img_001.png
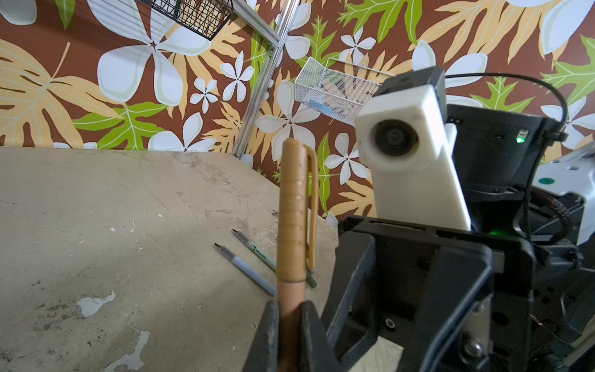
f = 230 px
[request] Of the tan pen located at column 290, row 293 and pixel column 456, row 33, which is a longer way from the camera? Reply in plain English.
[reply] Pixel column 456, row 33 is farther.
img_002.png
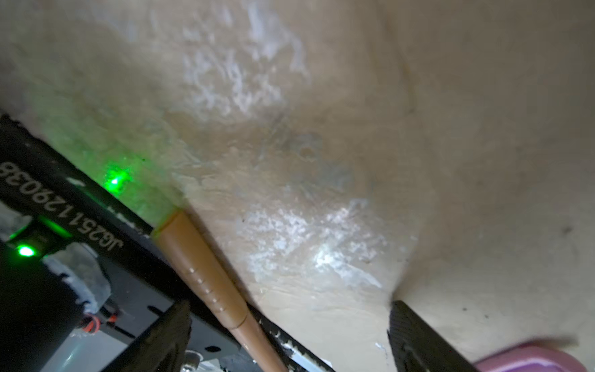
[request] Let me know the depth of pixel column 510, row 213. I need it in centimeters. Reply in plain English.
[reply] It's 6.9 cm away.
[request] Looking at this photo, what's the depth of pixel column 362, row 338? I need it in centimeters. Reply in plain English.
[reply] Looks like 11.9 cm.
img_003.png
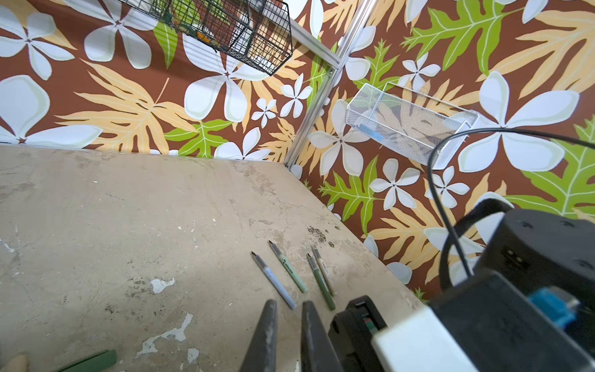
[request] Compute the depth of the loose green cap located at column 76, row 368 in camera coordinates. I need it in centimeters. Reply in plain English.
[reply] Around 20.0 cm.
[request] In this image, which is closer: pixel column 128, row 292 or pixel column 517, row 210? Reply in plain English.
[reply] Pixel column 517, row 210 is in front.
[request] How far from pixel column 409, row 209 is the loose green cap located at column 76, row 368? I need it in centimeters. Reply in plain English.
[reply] Approximately 71.8 cm.
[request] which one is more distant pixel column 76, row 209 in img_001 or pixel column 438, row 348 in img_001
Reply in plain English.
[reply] The farther one is pixel column 76, row 209 in img_001.
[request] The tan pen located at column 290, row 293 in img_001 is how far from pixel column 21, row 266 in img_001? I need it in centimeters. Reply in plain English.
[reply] Around 29.6 cm, point to point.
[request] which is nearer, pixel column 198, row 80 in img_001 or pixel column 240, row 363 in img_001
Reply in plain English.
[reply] Pixel column 240, row 363 in img_001 sits closer.
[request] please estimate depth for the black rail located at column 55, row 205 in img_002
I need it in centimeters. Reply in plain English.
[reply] Roughly 8.3 cm from the viewpoint.
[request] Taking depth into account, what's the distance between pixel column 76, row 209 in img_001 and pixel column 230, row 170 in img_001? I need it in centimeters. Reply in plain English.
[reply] approx 39.1 cm
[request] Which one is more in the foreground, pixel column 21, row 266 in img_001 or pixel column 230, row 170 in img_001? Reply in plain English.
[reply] Pixel column 21, row 266 in img_001 is nearer the lens.
